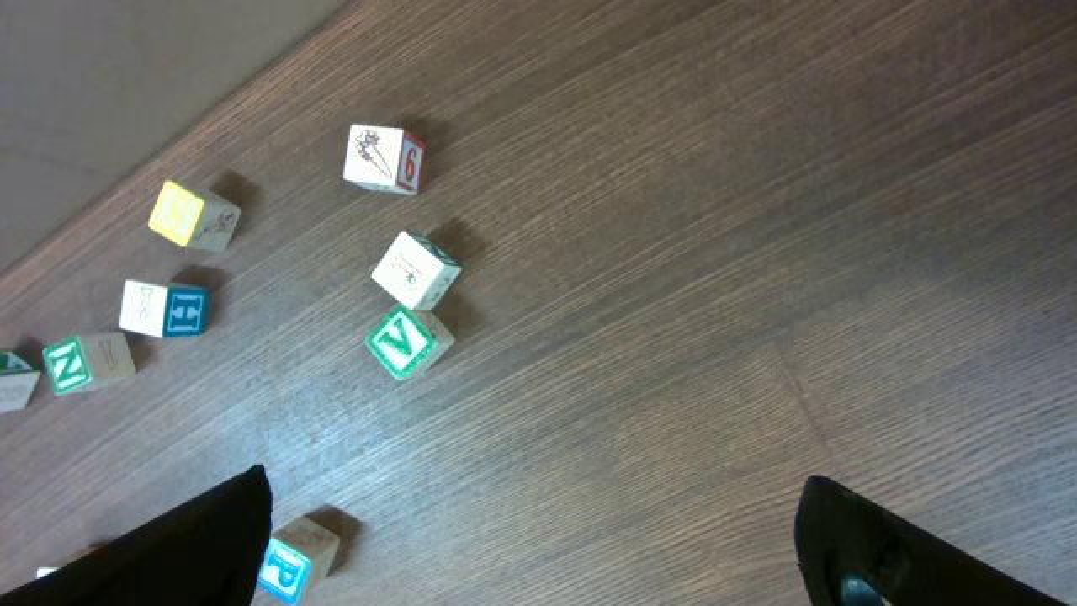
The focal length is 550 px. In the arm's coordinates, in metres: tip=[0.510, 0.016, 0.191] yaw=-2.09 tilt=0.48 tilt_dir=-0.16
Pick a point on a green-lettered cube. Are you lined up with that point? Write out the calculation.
Green-lettered cube: pixel (409, 339)
Going straight down, the gripper lands at: (602, 375)
Gap right in the picture ≈ -0.096 m
Gap up in the picture ≈ 0.019 m
Picture right, in the arm's axes = (cos(yaw), sin(yaw)) = (cos(-2.09), sin(-2.09)) = (-0.496, -0.868)
Picture up, in the arm's axes = (-sin(yaw), cos(yaw)) = (0.868, -0.496)
Move = gap right × picture right + gap up × picture up = -0.096 × (-0.496, -0.868) + 0.019 × (0.868, -0.496) = (0.064, 0.074) m
New position = tip + move = (0.510, 0.016) + (0.064, 0.074) = (0.574, 0.090) m
Distance to move = √(0.064² + 0.074²) = 0.098 m
Lined up (within 0.02 m)? 0.098 ≥ 0.02, so no
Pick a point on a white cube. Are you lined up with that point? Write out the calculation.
White cube: pixel (382, 160)
Going straight down, the gripper lands at: (602, 375)
Gap right in the picture ≈ -0.111 m
Gap up in the picture ≈ 0.111 m
Picture right, in the arm's axes = (cos(yaw), sin(yaw)) = (cos(-2.09), sin(-2.09)) = (-0.496, -0.868)
Picture up, in the arm's axes = (-sin(yaw), cos(yaw)) = (0.868, -0.496)
Move = gap right × picture right + gap up × picture up = -0.111 × (-0.496, -0.868) + 0.111 × (0.868, -0.496) = (0.151, 0.041) m
New position = tip + move = (0.510, 0.016) + (0.151, 0.041) = (0.661, 0.057) m
Distance to move = √(0.151² + 0.041²) = 0.156 m
Lined up (within 0.02 m)? 0.156 ≥ 0.02, so no
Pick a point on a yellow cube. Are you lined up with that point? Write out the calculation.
Yellow cube: pixel (196, 217)
Going straight down, the gripper lands at: (602, 375)
Gap right in the picture ≈ -0.225 m
Gap up in the picture ≈ 0.084 m
Picture right, in the arm's axes = (cos(yaw), sin(yaw)) = (cos(-2.09), sin(-2.09)) = (-0.496, -0.868)
Picture up, in the arm's axes = (-sin(yaw), cos(yaw)) = (0.868, -0.496)
Move = gap right × picture right + gap up × picture up = -0.225 × (-0.496, -0.868) + 0.084 × (0.868, -0.496) = (0.185, 0.154) m
New position = tip + move = (0.510, 0.016) + (0.185, 0.154) = (0.695, 0.170) m
Distance to move = √(0.185² + 0.154²) = 0.241 m
Lined up (within 0.02 m)? 0.241 ≥ 0.02, so no
